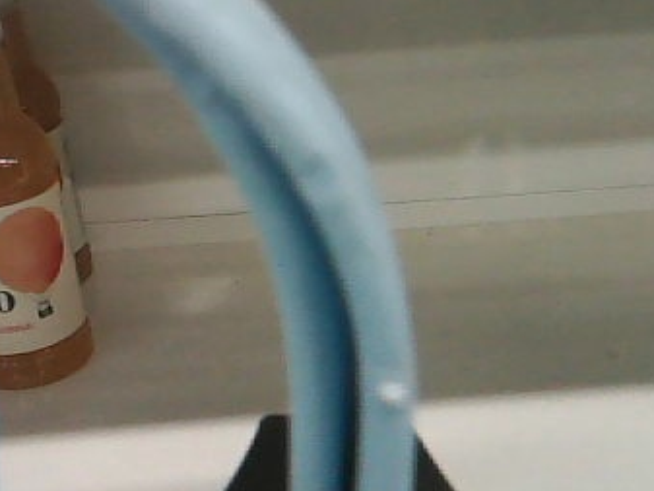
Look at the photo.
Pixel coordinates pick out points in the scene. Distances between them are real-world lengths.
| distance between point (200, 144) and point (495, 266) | 0.209 meters |
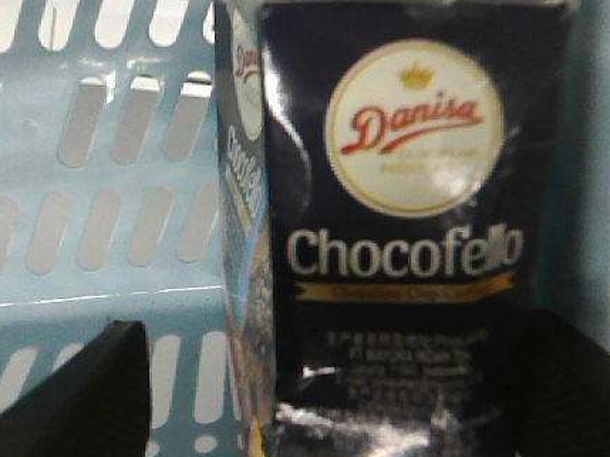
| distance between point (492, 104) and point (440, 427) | 0.047 meters |
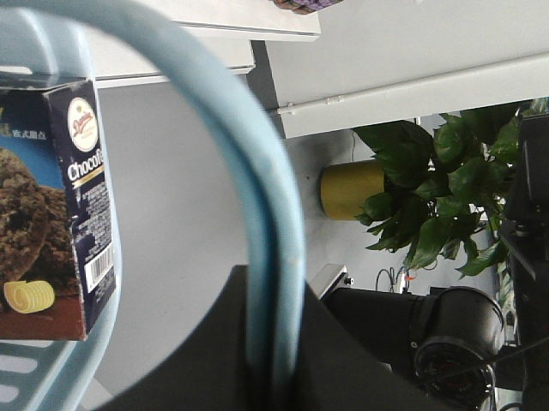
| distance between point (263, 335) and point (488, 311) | 0.362 meters |
